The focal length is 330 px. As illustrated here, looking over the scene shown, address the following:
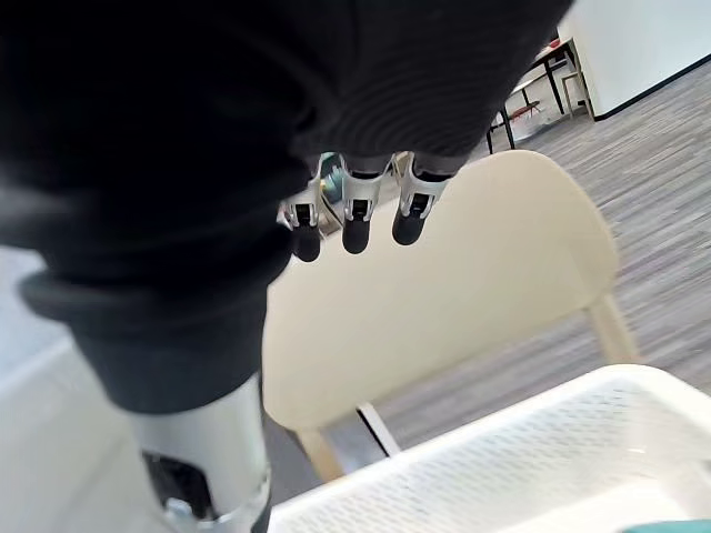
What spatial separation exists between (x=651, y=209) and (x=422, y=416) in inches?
48.14

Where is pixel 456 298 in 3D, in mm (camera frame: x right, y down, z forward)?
(111, 20, 342)

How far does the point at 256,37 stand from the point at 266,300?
42 mm

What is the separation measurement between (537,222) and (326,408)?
0.286 meters

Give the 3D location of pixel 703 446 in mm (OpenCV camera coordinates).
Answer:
(246, 116, 223)

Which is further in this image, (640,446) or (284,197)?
(640,446)

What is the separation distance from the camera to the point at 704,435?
21.9cm

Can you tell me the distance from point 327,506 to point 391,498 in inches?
2.55

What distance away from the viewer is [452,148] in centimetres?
8.0

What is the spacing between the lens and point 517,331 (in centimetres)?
33.8

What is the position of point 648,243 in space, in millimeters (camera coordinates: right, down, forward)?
(1050, -122, 1160)

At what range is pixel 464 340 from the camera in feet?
1.144

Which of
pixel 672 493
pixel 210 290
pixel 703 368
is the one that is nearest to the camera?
pixel 210 290

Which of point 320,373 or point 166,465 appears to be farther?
point 320,373

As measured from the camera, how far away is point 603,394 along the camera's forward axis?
0.277 m

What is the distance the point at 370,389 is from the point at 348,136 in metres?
0.335

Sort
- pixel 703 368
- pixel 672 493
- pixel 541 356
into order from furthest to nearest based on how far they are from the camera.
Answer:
pixel 541 356 > pixel 703 368 > pixel 672 493

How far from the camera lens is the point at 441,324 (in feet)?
1.144

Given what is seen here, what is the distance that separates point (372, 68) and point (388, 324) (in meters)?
0.316

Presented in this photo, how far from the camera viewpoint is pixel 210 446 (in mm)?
73

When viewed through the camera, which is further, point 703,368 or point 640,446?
point 703,368

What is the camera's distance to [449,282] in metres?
0.342

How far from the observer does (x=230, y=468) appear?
0.079 metres
